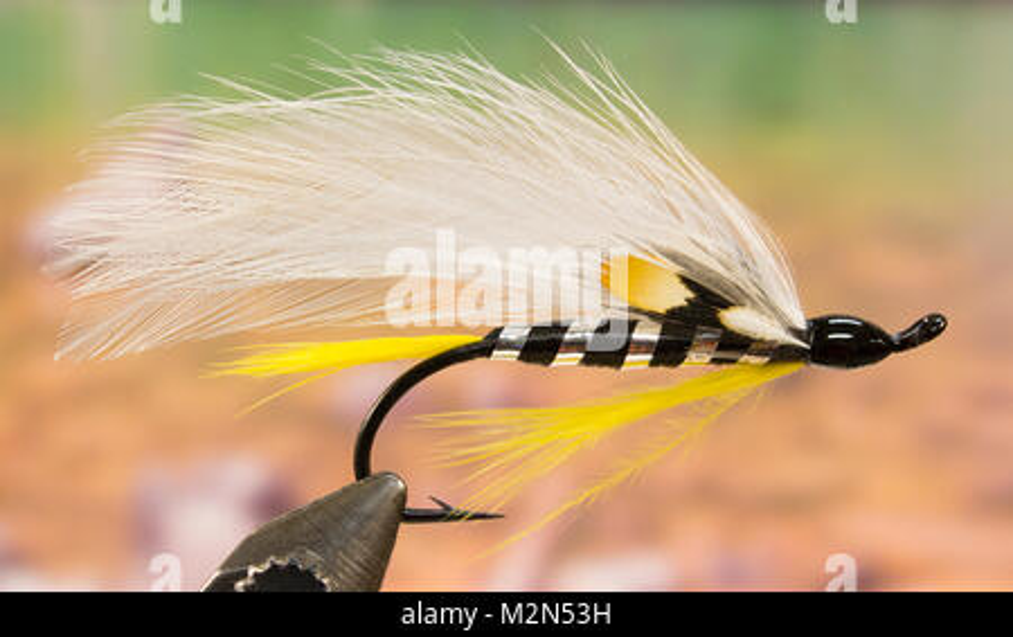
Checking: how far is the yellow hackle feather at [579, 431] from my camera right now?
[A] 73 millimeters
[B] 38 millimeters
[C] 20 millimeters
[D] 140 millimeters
[A]
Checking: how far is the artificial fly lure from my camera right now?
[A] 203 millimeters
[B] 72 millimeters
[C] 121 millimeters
[B]
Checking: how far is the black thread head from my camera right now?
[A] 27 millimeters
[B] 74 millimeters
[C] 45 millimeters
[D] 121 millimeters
[B]
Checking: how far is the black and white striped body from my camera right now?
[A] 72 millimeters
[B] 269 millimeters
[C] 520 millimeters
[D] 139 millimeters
[A]
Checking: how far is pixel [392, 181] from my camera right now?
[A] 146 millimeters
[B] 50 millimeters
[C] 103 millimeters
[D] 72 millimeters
[D]
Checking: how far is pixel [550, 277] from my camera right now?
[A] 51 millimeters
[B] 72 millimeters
[B]
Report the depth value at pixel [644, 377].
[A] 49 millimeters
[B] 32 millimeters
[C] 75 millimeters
[C]
